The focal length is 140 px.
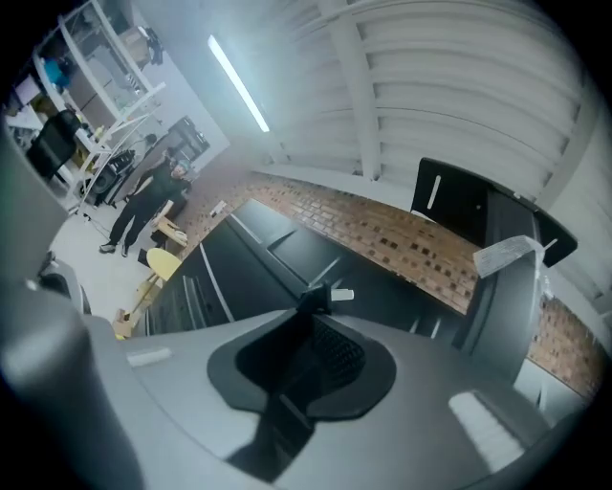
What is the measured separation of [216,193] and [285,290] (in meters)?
3.020

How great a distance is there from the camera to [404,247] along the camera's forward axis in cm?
82.8

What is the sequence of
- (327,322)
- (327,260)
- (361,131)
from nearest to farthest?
(327,322), (327,260), (361,131)

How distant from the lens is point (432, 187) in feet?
0.523

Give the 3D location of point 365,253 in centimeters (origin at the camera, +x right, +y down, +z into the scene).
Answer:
(39.4, 7.8, 90.7)

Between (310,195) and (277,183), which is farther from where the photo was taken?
(277,183)

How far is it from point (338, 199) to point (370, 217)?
360 mm

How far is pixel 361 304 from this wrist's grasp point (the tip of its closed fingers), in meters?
0.125

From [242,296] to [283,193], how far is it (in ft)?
5.062

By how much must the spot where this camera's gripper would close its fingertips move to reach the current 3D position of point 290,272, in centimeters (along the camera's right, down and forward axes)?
(-2.1, 0.2, 14.8)

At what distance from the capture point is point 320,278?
22.9 centimetres

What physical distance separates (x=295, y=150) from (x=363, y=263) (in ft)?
7.045

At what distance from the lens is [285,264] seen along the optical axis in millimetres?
268

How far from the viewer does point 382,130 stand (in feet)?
3.107

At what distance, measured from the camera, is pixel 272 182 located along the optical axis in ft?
6.273

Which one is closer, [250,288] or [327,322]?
[327,322]

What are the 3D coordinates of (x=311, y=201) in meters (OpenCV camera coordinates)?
(0.055, -0.393, 1.394)

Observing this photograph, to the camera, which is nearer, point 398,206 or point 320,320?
point 320,320

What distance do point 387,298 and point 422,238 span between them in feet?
2.983

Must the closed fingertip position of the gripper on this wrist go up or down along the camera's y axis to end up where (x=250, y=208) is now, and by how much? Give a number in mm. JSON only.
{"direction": "up", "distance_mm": 162}

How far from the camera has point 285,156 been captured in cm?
211.8

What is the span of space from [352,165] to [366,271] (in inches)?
62.08

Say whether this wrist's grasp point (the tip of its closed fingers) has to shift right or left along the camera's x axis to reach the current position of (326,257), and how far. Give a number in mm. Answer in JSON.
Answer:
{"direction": "right", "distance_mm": 44}

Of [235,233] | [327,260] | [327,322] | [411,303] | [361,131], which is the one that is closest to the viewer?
[327,322]

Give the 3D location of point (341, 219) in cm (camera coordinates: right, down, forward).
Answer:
(29.1, -17.5, 113.7)

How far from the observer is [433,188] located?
0.159 m

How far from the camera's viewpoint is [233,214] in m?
0.453
